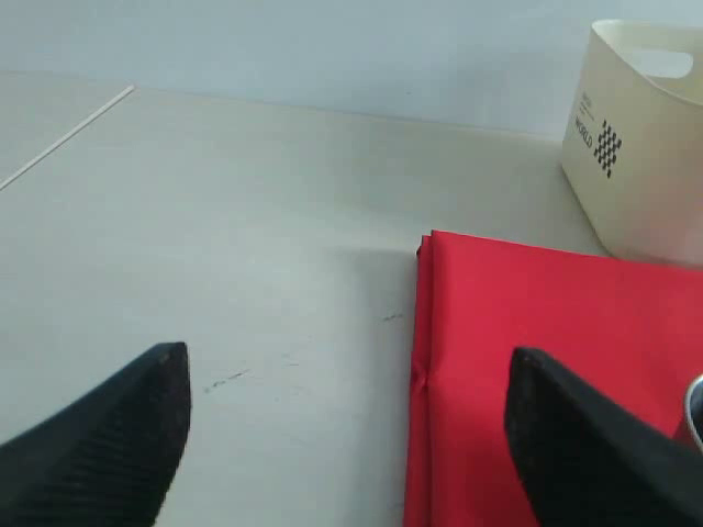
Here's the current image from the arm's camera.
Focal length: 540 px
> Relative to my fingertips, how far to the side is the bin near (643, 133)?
21.0 cm right
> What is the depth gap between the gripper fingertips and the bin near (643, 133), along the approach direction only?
29.6 cm
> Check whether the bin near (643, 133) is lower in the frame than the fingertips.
no
